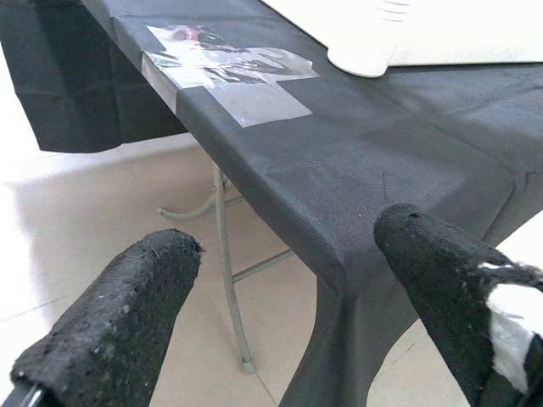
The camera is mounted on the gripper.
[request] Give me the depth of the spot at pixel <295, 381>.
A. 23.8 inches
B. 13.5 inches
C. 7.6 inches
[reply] C
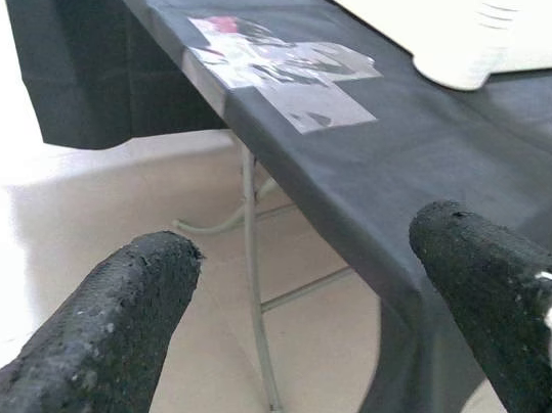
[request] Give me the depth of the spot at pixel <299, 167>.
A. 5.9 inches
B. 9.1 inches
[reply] B
